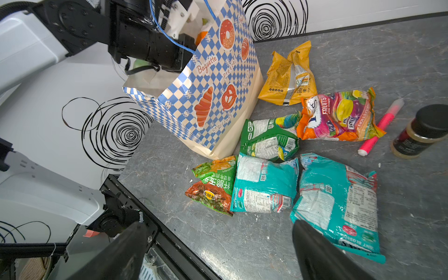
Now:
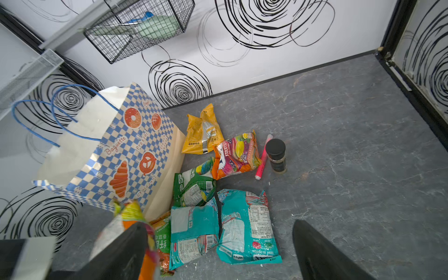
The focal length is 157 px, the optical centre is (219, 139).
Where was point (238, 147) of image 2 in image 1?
[341, 107]
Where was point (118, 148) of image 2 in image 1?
[208, 69]
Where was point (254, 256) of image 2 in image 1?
[340, 240]
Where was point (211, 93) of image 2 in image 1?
[303, 30]
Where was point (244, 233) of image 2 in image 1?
[332, 211]
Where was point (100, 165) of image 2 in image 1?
[190, 83]
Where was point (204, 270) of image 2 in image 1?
[266, 225]
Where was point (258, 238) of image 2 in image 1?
[355, 224]
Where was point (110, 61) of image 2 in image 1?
out of view
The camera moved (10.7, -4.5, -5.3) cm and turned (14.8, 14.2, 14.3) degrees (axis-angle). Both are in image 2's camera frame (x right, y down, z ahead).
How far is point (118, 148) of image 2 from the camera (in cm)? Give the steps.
In image 1: (208, 69)
Lens distortion: small, but non-square pixels can throw off triangulation
Estimated depth: about 33.3 cm
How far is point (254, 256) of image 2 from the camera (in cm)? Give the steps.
In image 1: (340, 240)
Lens distortion: small, but non-square pixels can throw off triangulation
Estimated depth: about 31.5 cm
